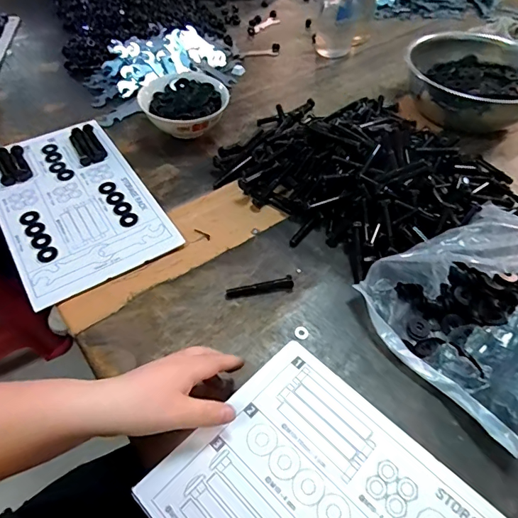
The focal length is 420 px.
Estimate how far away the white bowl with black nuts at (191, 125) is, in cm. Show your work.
Edges: (137, 100), (229, 100)
True size ≈ 14.9 cm
Size in pixels = 229 − 137 = 92 px
Depth = focal length × true size / size in pixels = 420 × 14.9 / 92 = 68.0 cm
